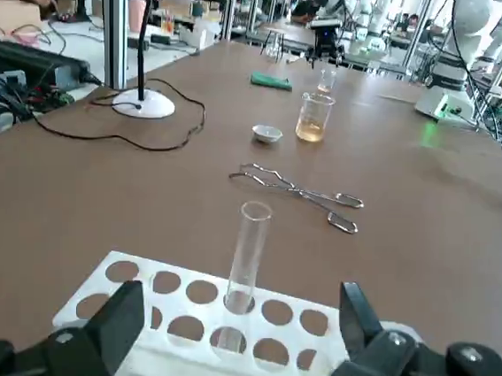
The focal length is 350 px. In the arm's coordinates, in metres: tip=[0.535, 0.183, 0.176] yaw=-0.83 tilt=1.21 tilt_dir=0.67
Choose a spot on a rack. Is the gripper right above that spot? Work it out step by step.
Rack: pixel (176, 308)
Spot straight below the gripper: below the picture
Gap right in the picture ≈ -0.038 m
Gap up in the picture ≈ 0.048 m
Picture right, in the arm's axes = (cos(yaw), sin(yaw)) = (cos(-0.83), sin(-0.83)) = (0.675, -0.738)
Picture up, in the arm's axes = (-sin(yaw), cos(yaw)) = (0.738, 0.675)
Move = gap right × picture right + gap up × picture up = -0.038 × (0.675, -0.738) + 0.048 × (0.738, 0.675) = (0.010, 0.060) m
Goal = tip + move = (0.535, 0.183) + (0.010, 0.060) = (0.545, 0.243) m
Length of the move = √(0.010² + 0.060²) = 0.061 m
Lined up (within 0.02 m)? 0.061 ≥ 0.02, so no
